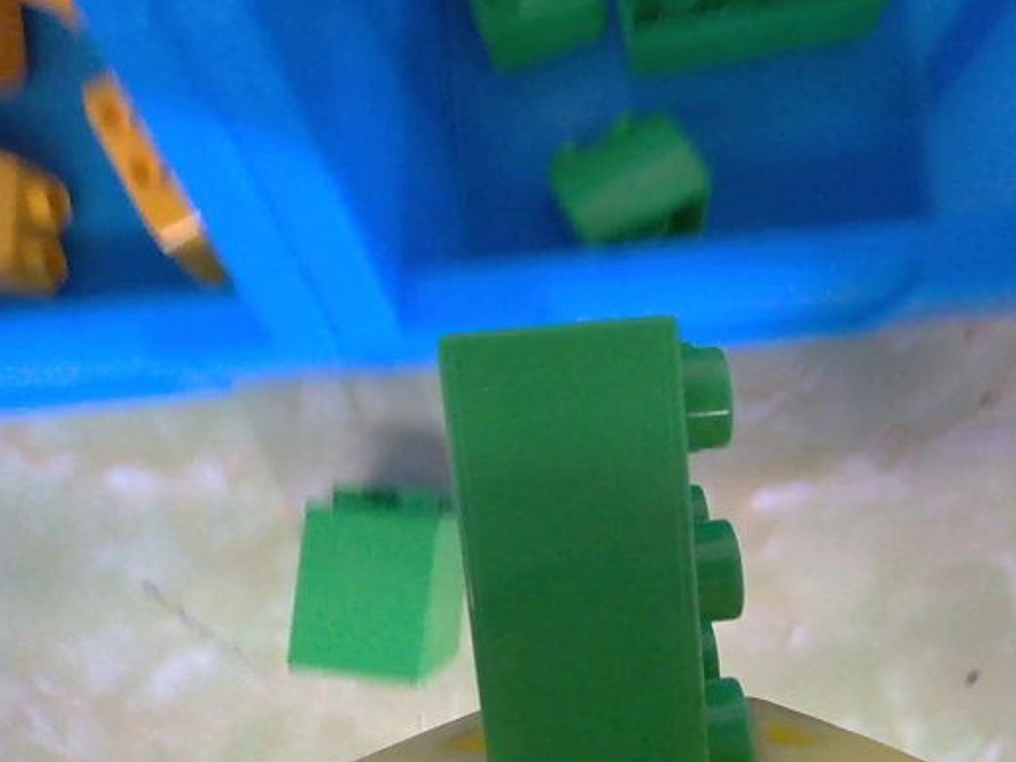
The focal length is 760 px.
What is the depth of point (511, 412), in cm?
6.2
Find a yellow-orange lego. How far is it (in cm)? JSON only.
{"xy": [26, 199], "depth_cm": 19.8}
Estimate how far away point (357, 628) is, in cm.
17.2
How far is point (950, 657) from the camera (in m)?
0.195
